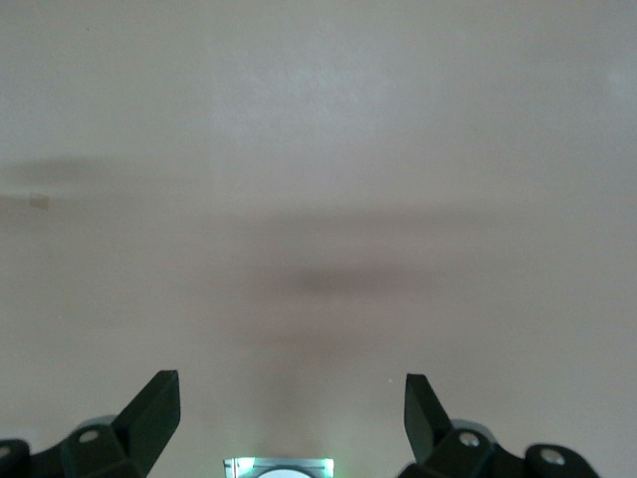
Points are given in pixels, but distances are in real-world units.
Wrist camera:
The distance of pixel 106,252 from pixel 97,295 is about 76 millimetres.
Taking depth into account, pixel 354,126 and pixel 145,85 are 303 millimetres apart.
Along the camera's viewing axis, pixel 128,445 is 113 millimetres out.
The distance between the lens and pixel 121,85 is 544 millimetres.
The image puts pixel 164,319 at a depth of 624 millimetres.
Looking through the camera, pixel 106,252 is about 602 millimetres away.
